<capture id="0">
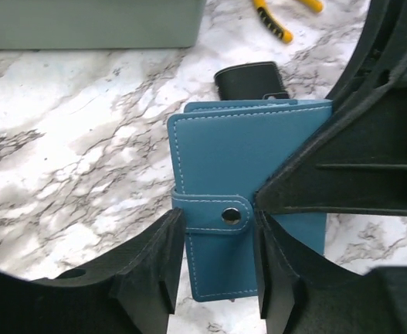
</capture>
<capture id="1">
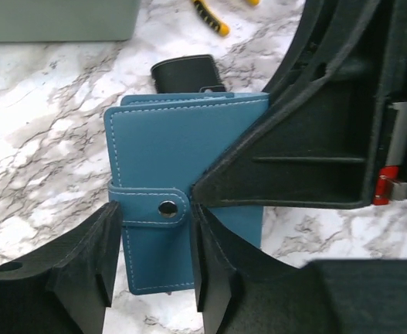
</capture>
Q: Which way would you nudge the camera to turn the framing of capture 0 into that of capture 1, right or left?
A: right
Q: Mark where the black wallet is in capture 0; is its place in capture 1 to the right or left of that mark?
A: left
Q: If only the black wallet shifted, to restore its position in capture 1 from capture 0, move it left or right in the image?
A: left
